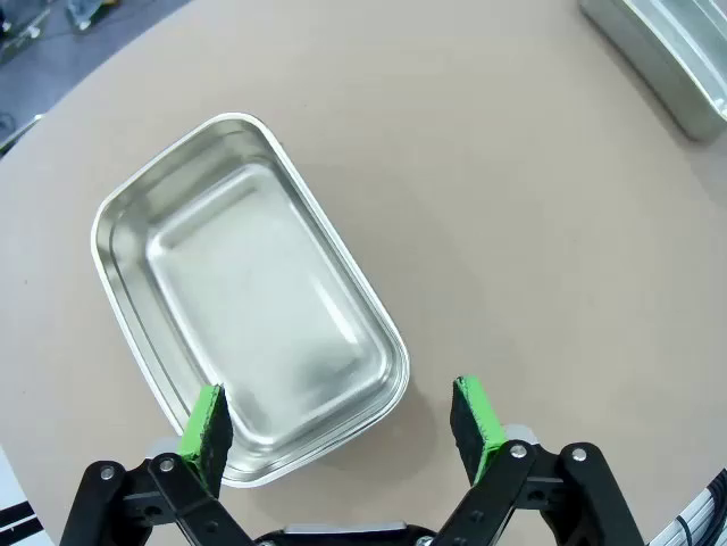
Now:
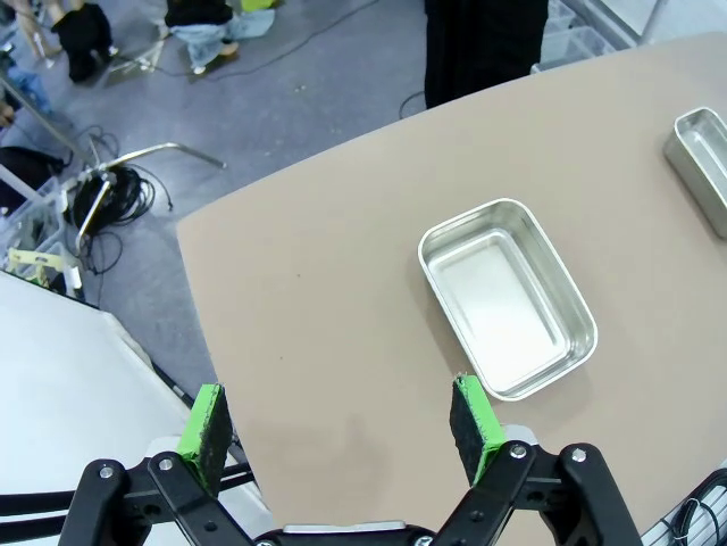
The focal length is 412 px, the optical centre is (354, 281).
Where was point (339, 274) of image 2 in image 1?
[57, 276]
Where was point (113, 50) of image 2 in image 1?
[6, 26]
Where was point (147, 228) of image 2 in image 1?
hidden
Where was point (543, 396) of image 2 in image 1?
[342, 448]
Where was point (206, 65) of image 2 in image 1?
[90, 18]
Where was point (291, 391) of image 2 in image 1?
[38, 433]
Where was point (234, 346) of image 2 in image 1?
out of view
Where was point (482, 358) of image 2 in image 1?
[233, 391]
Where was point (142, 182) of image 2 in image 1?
hidden
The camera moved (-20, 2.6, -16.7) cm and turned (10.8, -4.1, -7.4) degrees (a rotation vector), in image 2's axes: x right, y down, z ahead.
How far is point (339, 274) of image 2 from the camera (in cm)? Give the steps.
Match in image 1: (57, 276)
Lens distortion: too large to triangulate
Depth ≈ 45.2 cm
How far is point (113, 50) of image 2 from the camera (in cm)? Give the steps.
Match in image 1: (6, 26)
Lens distortion: too large to triangulate
Depth ≈ 197.3 cm
